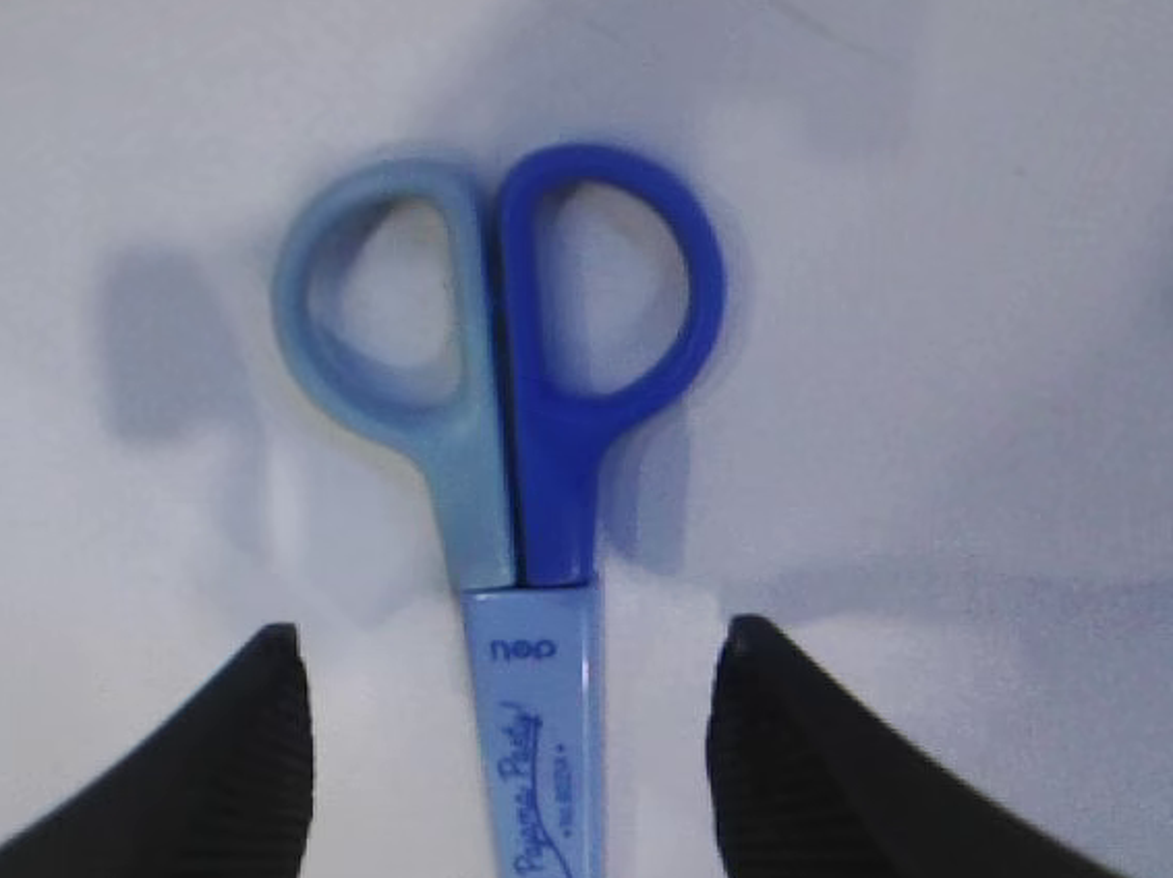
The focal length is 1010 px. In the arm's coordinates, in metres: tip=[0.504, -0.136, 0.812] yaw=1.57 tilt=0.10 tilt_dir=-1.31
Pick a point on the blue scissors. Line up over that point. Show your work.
Blue scissors: pixel (506, 516)
Where the gripper would land: (510, 593)
Gap right in the image ≈ 0.000 m
Gap up in the image ≈ 0.010 m
Image right, in the arm's axes = (cos(yaw), sin(yaw)) = (cos(1.57), sin(1.57)) = (0.001, 1.000)
Image up, in the arm's axes = (-sin(yaw), cos(yaw)) = (-1.000, 0.001)
Move = gap right × image right + gap up × image up = 0.000 × (0.001, 1.000) + 0.010 × (-1.000, 0.001) = (-0.010, 0.000) m
Goal = tip + move = (0.504, -0.136) + (-0.010, 0.000) = (0.494, -0.136) m
Distance to move = √((-0.010)² + 0.000²) = 0.010 m
Already lined up (within 0.02 m)? 0.010 < 0.02, so yes
